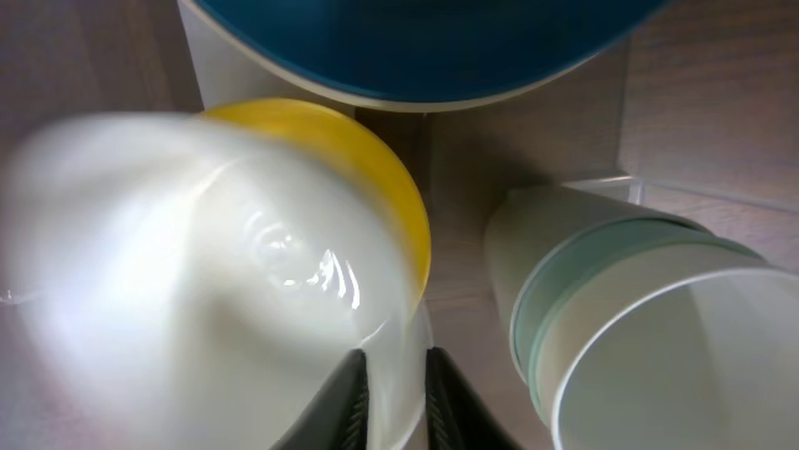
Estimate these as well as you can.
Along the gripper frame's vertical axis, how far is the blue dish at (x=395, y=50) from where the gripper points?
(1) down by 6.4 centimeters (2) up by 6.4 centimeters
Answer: (2) up by 6.4 centimeters
